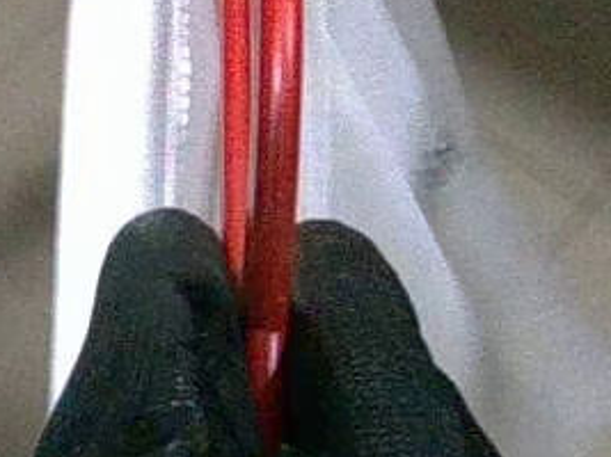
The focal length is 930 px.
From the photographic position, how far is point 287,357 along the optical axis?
0.077 meters

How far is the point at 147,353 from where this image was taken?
0.066m

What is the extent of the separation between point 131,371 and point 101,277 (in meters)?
0.015

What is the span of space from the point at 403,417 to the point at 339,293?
14 millimetres

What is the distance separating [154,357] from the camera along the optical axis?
0.066 metres

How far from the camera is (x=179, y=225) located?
8.1 cm

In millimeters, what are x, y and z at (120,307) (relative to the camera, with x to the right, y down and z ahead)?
(-15, 6, 72)

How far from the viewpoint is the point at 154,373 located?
0.064 m

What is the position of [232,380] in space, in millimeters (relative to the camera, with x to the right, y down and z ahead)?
(-5, 11, 67)

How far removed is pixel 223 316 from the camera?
2.82 inches

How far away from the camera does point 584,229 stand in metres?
0.880

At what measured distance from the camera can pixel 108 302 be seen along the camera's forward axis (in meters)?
0.073

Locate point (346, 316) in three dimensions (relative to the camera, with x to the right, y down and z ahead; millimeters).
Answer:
(3, 7, 75)

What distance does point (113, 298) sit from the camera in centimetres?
7.3
